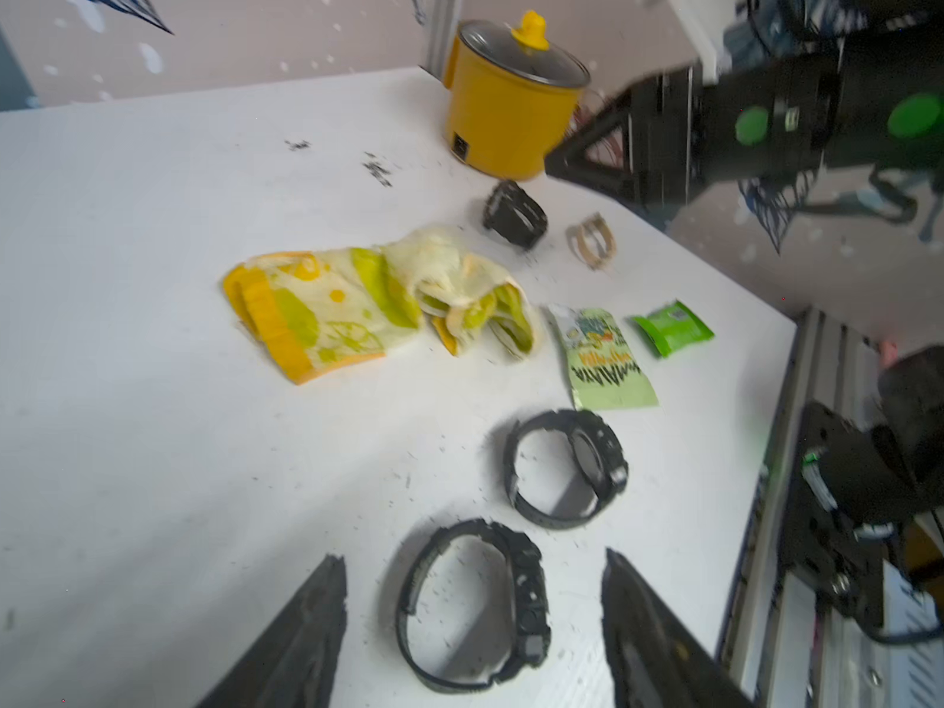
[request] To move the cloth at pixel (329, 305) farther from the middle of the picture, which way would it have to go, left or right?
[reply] left
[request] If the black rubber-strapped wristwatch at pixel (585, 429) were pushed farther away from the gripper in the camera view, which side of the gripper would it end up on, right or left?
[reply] right
